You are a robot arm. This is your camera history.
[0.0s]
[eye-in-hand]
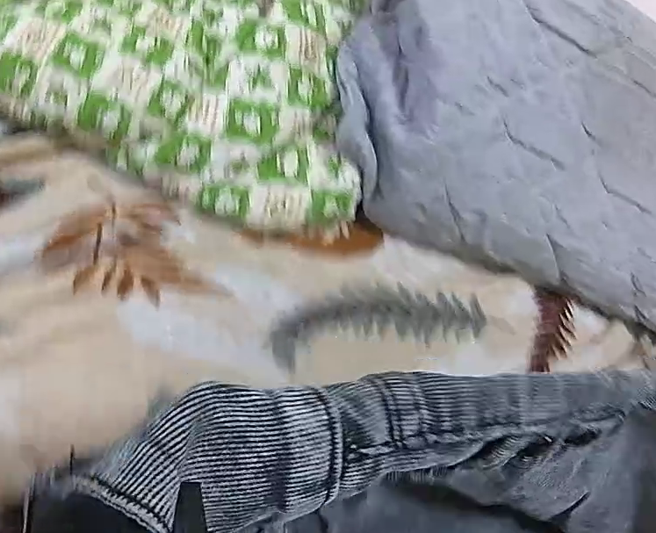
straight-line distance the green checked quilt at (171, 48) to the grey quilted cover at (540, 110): 34.9 centimetres
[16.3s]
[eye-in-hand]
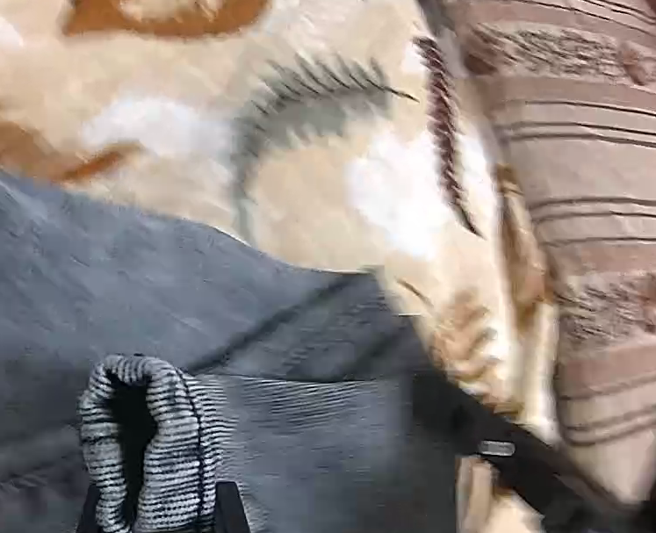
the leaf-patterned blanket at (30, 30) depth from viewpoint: 19.2 centimetres
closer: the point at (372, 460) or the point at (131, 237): the point at (131, 237)
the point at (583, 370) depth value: 42.3 centimetres
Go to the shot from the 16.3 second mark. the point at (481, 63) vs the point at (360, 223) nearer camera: the point at (360, 223)
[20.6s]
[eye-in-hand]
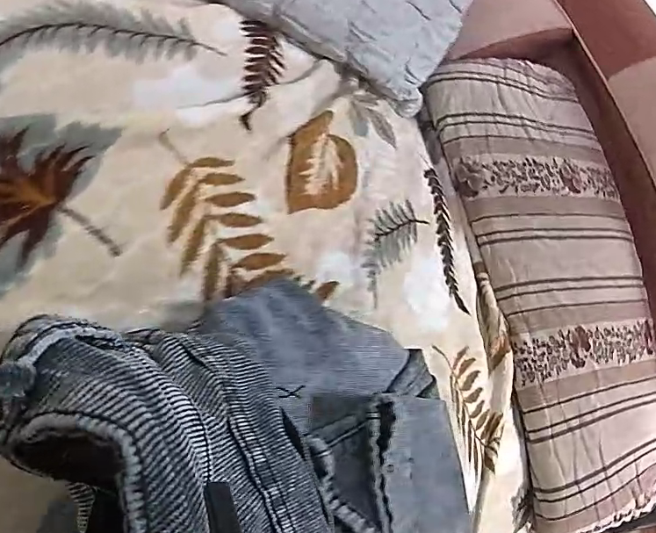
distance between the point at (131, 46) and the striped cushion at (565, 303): 63.6 centimetres
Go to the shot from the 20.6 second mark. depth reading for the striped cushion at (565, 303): 72.7 centimetres
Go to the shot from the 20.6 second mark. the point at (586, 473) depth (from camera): 64.1 centimetres
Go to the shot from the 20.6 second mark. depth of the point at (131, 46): 36.8 centimetres
